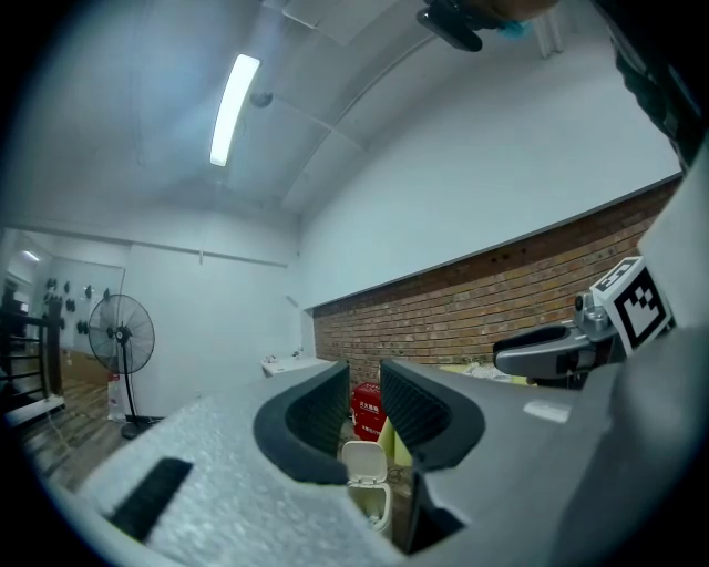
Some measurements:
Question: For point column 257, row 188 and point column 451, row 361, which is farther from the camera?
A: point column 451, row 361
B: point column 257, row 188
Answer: B

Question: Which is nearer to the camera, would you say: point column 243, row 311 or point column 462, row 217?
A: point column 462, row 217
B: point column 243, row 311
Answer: A

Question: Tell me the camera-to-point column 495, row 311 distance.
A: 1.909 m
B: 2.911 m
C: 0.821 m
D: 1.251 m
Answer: C

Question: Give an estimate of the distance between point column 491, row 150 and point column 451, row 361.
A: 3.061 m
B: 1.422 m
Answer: B

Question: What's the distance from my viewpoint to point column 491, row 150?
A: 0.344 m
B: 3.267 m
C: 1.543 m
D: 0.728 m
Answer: D

